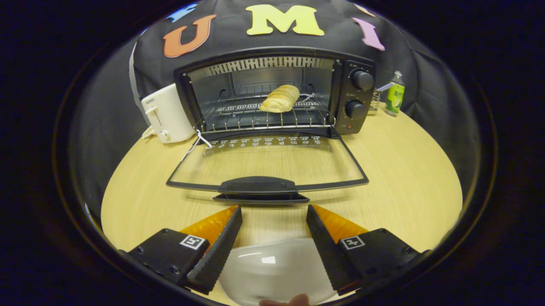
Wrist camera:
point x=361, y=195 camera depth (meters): 0.159
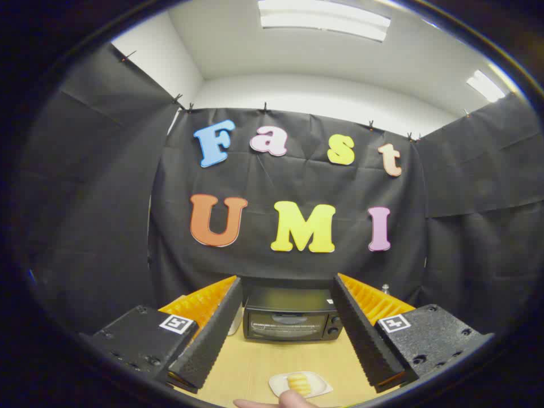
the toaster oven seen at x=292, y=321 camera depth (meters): 0.453
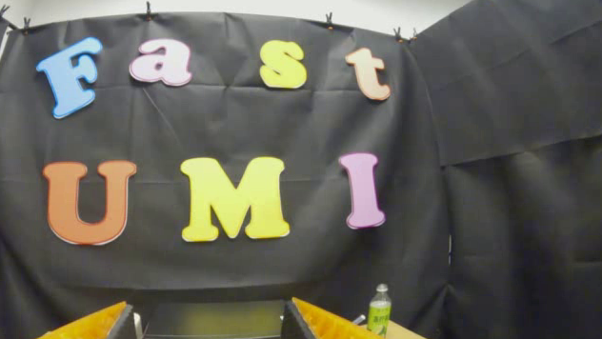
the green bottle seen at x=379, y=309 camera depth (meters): 0.739
